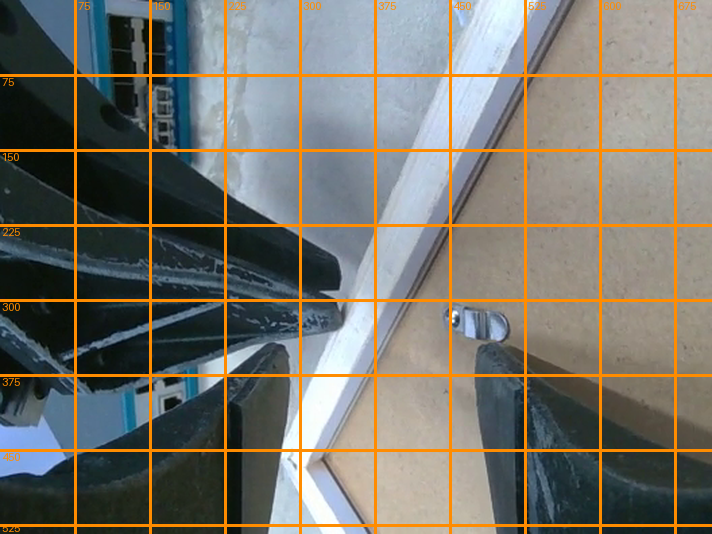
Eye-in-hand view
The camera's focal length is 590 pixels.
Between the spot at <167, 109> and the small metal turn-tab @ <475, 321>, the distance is twenty centimetres.
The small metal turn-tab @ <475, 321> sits fifteen centimetres from the camera.
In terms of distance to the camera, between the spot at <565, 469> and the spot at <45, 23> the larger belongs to the spot at <45, 23>.
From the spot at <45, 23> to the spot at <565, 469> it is thirty-four centimetres.
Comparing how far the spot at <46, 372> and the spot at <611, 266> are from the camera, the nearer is the spot at <611, 266>.
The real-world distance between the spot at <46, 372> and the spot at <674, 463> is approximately sixteen centimetres.
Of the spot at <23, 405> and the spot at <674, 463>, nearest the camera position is the spot at <674, 463>.
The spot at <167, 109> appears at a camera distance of twenty-nine centimetres.
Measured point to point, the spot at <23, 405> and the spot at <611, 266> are sixteen centimetres apart.
